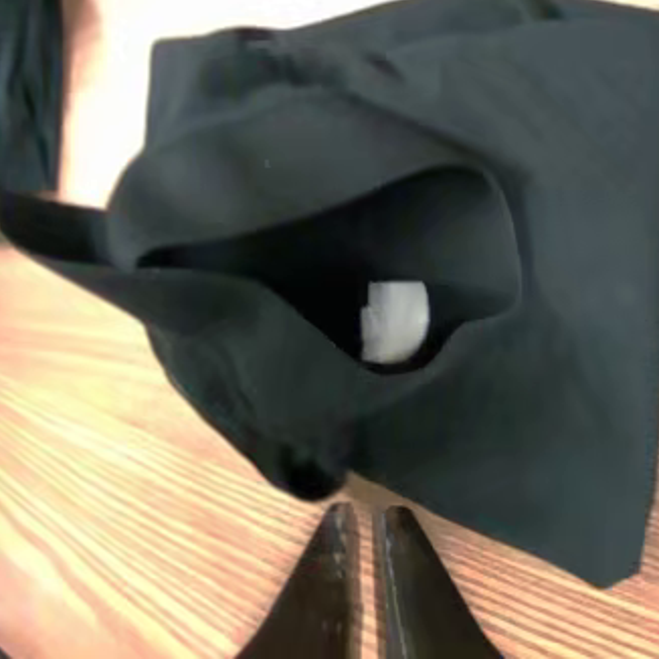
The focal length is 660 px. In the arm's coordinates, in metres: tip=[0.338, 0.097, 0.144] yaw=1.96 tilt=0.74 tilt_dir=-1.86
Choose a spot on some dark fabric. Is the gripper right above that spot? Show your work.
Dark fabric: at (429, 140)
Spot straight below the gripper: (640, 406)
Gap right in the picture ≈ -0.063 m
Gap up in the picture ≈ 0.089 m
Picture right, in the arm's axes = (cos(yaw), sin(yaw)) = (cos(1.96), sin(1.96)) = (-0.379, 0.925)
Picture up, in the arm's axes = (-sin(yaw), cos(yaw)) = (-0.925, -0.379)
Move = gap right × picture right + gap up × picture up = -0.063 × (-0.379, 0.925) + 0.089 × (-0.925, -0.379) = (-0.058, -0.092) m
Target = tip + move = (0.338, 0.097) + (-0.058, -0.092) = (0.280, 0.005) m
Length of the move = √((-0.058)² + (-0.092)²) = 0.109 m
Lined up (within 0.02 m)? 0.109 ≥ 0.02, so no
